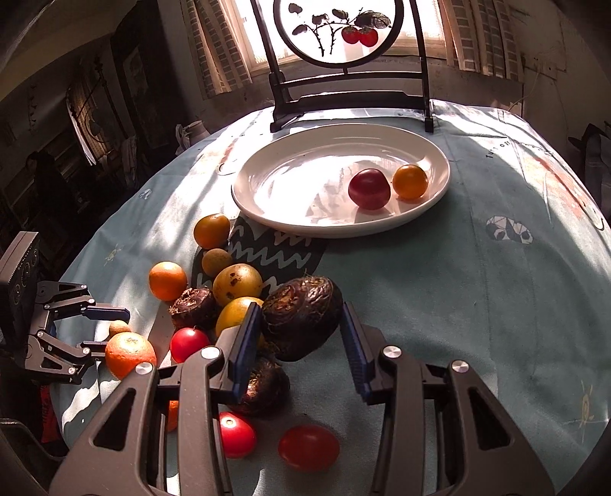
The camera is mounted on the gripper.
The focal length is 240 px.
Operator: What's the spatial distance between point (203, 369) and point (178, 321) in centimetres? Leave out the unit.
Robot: 11.3
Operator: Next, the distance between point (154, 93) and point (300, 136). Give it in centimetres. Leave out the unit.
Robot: 161.5
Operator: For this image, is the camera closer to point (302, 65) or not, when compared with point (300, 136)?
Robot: No.
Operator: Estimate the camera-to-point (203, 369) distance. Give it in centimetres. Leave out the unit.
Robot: 6.5
